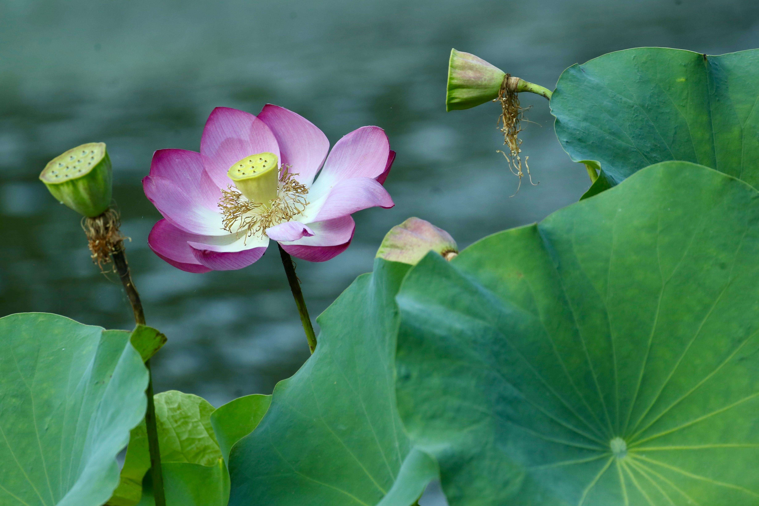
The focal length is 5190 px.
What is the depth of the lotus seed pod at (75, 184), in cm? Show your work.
Edges: (88, 142), (88, 217)
Physical span ≈ 6.1 cm
Span in the image = 217 - 142 = 75 px
Depth = focal length · physical span / span in the image = 5190 · 6.1 / 75 = 422.1 cm
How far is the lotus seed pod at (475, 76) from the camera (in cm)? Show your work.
Edges: (452, 48), (452, 110)
Physical span ≈ 5.4 cm
Span in the image = 110 - 48 = 62 px
Depth = focal length · physical span / span in the image = 5190 · 5.4 / 62 = 452.0 cm
